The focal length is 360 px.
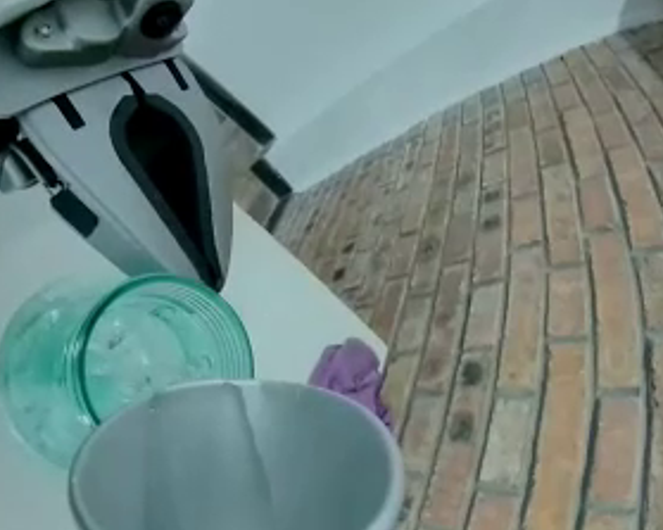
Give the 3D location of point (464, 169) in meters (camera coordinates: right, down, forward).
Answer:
(0.294, -0.213, 0.824)

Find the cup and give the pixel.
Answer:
(236,502)

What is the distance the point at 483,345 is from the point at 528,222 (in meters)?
0.238

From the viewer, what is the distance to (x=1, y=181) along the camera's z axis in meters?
0.105

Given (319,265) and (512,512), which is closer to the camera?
(512,512)

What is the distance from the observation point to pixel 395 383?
1.762ft

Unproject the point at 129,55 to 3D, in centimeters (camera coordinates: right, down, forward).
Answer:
(-7.0, -8.3, 11.8)

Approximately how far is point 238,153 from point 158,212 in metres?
1.529

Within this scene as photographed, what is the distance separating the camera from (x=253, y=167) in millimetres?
1560

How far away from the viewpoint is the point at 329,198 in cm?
126.0

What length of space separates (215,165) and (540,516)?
417 millimetres

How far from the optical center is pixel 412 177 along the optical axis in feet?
3.163

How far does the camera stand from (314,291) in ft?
1.665

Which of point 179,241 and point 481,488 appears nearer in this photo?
point 179,241

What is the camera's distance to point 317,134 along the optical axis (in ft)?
4.497

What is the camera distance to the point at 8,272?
241 mm

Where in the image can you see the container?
(112, 355)

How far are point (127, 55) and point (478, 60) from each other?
112.5 cm

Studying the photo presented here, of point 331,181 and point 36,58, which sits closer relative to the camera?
point 36,58
